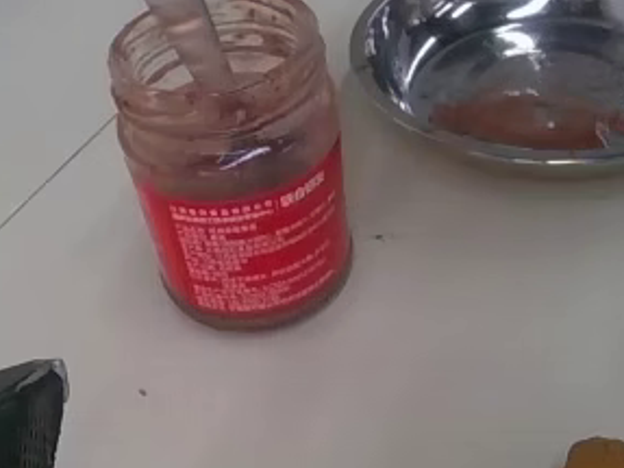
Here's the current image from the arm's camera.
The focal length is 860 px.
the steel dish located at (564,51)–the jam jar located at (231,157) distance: 18 centimeters.
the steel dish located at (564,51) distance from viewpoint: 33 centimeters.
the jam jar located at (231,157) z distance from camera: 21 centimeters.
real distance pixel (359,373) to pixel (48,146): 17 centimeters.
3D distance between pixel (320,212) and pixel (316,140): 2 centimeters.
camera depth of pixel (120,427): 24 centimeters.
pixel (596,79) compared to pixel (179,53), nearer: Pixel (179,53).
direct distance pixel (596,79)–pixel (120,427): 21 centimeters.
